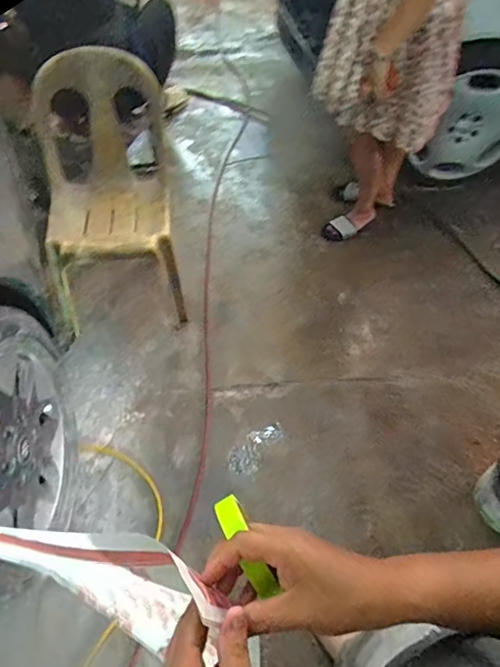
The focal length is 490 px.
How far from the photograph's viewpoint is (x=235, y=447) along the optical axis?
5.237 feet

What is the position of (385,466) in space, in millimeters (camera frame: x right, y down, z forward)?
(431, 425, 1558)

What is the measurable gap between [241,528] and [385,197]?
7.560 feet

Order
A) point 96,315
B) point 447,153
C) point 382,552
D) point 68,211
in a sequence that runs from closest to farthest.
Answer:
point 382,552, point 68,211, point 96,315, point 447,153

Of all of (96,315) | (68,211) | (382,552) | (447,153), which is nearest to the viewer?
(382,552)

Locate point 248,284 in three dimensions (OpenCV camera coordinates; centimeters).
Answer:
(-0.6, -20.1, 199.9)

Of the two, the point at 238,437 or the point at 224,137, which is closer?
the point at 238,437

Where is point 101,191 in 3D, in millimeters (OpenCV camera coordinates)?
(-509, -486, 1671)

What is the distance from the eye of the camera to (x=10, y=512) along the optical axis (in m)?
1.113

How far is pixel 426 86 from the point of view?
1.849m

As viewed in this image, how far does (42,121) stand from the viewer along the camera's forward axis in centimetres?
157.9

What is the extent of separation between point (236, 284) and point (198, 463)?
2.507 feet

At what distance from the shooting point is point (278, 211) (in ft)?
7.638

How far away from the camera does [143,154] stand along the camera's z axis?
2.460m

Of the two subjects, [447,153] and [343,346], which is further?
[447,153]

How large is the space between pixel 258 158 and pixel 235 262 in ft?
3.141

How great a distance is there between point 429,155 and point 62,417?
7.090ft

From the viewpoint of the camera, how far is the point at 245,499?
1.495 metres

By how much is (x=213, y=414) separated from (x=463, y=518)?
2.784 ft

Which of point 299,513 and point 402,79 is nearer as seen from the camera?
point 299,513

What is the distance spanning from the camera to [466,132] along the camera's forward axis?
248.4 centimetres

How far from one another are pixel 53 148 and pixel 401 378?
56.29 inches

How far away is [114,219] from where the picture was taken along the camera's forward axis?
1616 mm
